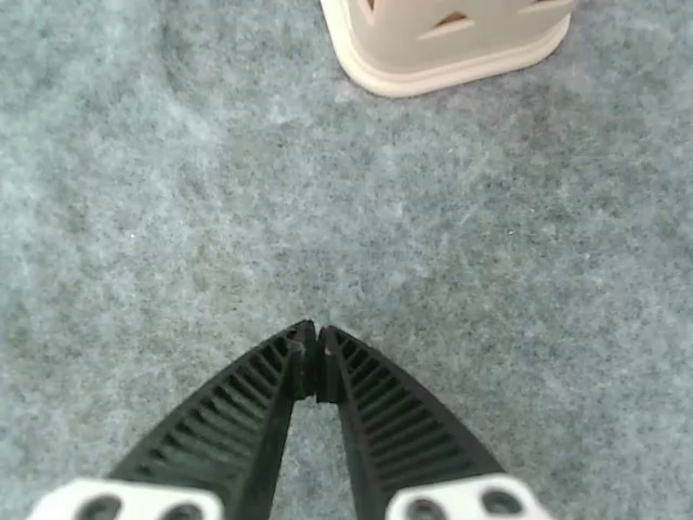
Has pixel 212,429 got more than 42 millimetres of space between it and the camera? Reply YES or NO.
YES
Based on this photo, what's the distance between the perforated cream basket at 444,49 and pixel 2,428?
154 millimetres
I want to know how far the perforated cream basket at 444,49 is from the camera.
131 millimetres
What's the range from the camera to pixel 468,387?
137 millimetres
How far does pixel 586,206 lie from the point of view of this shot?
144 millimetres
